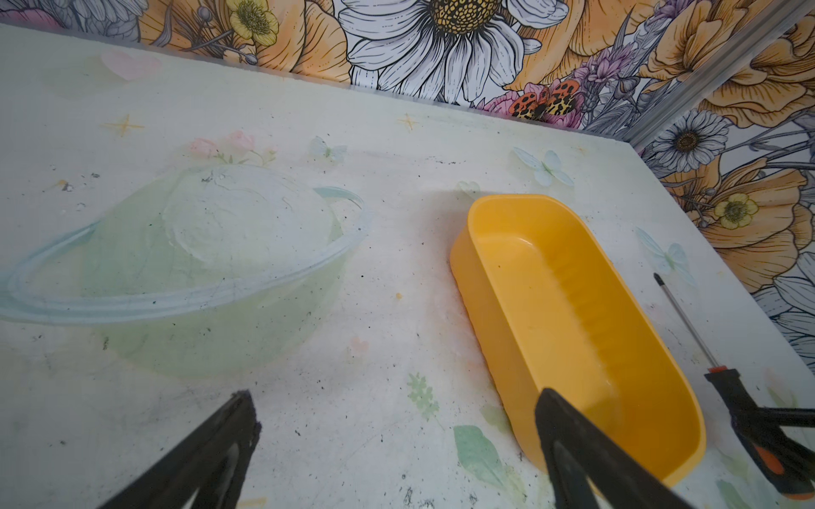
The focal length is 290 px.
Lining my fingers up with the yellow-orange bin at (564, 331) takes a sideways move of 18.9 cm to the right.
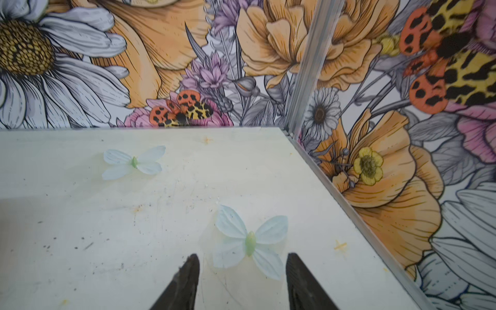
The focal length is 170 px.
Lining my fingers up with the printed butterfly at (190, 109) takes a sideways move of 12.9 cm to the left.
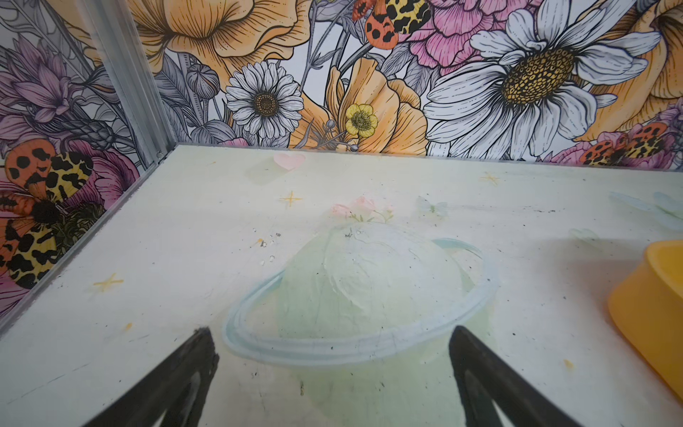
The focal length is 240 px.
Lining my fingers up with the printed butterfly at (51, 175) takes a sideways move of 31.7 cm to the left.
